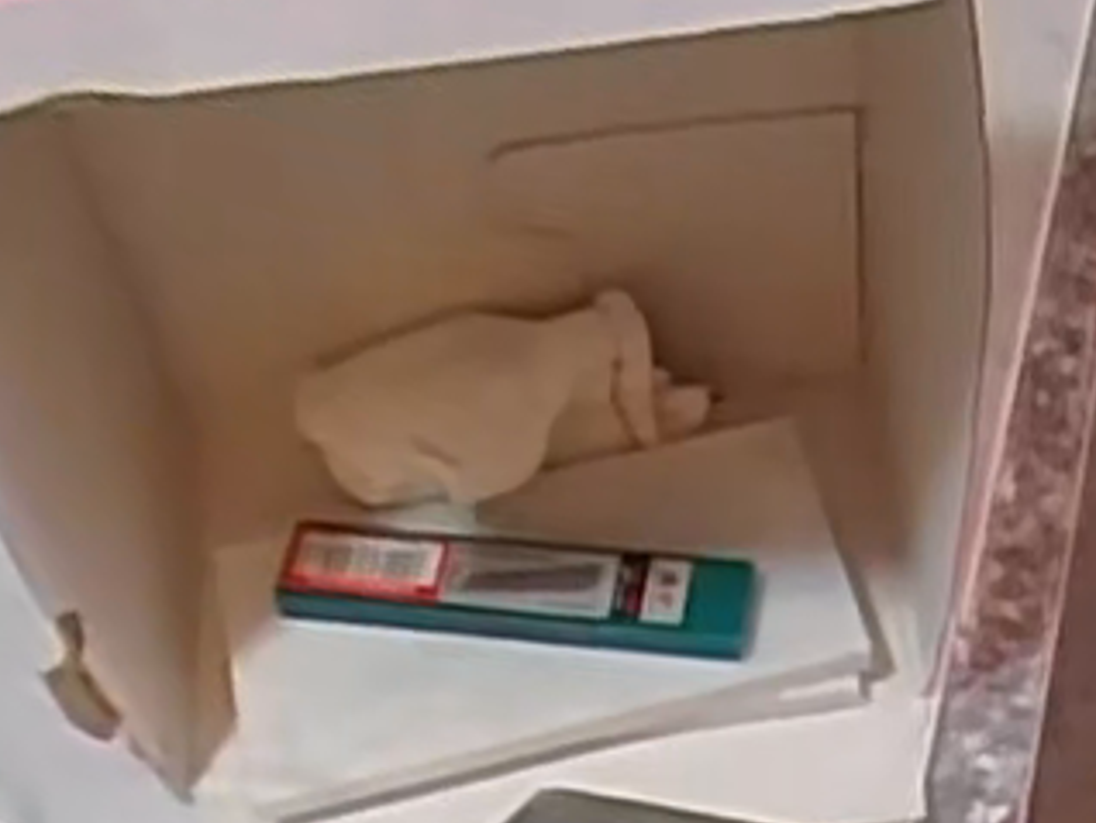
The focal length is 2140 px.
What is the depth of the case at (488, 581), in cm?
52.2
